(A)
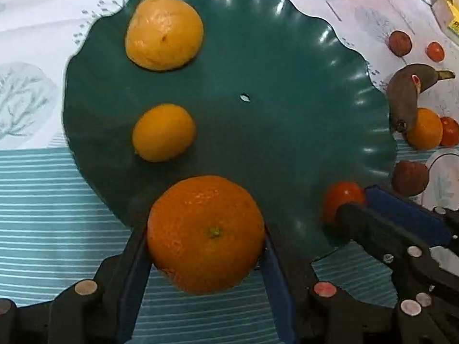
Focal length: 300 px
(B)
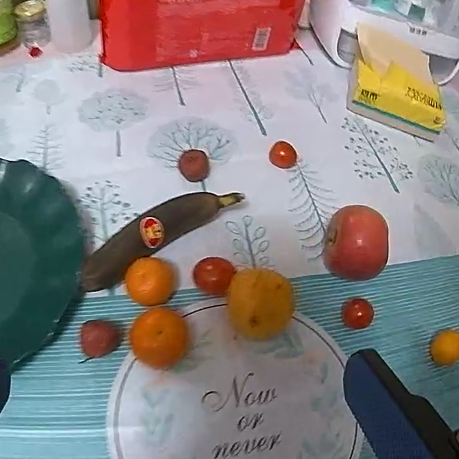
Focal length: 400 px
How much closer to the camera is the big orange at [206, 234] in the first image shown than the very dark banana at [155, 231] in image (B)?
23.9 cm.
